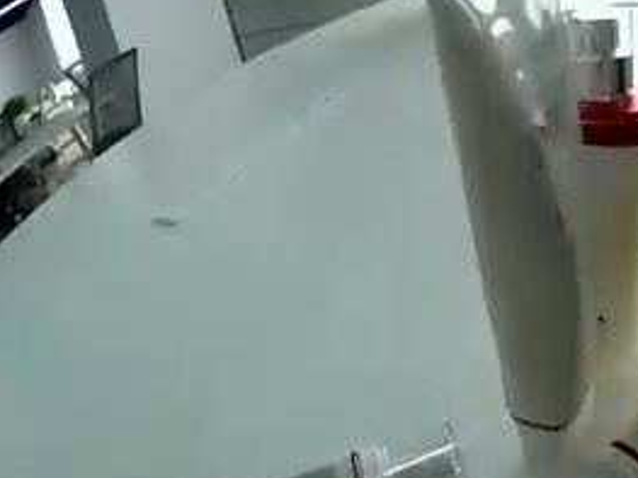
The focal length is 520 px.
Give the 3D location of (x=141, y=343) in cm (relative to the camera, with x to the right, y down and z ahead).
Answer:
(-14.0, 7.1, 37.3)

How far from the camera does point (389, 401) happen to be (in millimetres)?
239

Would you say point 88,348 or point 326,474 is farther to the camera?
point 88,348

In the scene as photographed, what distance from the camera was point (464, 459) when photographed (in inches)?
7.75

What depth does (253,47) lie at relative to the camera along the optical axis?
378.3 cm

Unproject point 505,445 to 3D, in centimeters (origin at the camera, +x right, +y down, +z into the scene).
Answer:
(7.6, 8.8, 19.4)

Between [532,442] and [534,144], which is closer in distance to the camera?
[534,144]

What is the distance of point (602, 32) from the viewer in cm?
12.9

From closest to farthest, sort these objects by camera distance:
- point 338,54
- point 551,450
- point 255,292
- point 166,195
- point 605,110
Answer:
point 605,110, point 551,450, point 255,292, point 166,195, point 338,54

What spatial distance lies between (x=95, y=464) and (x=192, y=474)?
0.297ft

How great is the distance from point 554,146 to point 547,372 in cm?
7.2

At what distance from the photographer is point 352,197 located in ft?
1.393

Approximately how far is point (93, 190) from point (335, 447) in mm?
724

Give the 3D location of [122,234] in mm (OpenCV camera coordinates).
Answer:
(-235, -13, 574)

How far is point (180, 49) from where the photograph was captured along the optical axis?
2832 millimetres

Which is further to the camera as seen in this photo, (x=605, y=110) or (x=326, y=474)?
(x=326, y=474)

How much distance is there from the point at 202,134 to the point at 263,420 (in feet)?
1.959

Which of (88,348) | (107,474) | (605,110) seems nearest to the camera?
(605,110)

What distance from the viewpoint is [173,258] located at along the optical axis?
1.517 ft

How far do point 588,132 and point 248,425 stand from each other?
0.217 m

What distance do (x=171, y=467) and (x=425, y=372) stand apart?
15.4 centimetres

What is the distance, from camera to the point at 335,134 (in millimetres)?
564

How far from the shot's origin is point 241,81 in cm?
102.3
